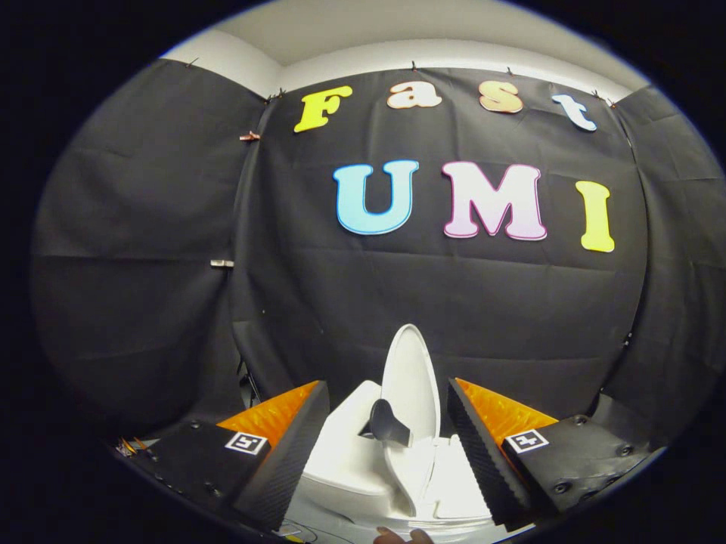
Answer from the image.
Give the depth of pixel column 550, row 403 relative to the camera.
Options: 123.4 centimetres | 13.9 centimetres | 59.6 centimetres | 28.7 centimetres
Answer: 59.6 centimetres
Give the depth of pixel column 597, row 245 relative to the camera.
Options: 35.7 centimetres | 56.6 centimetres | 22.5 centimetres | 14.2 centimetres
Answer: 56.6 centimetres
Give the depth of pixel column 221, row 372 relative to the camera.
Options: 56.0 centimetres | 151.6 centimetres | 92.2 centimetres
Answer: 92.2 centimetres
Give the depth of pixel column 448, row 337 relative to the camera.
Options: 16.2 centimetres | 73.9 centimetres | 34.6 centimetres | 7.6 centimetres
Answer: 73.9 centimetres
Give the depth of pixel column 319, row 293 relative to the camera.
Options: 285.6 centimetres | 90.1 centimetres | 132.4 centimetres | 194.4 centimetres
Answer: 90.1 centimetres
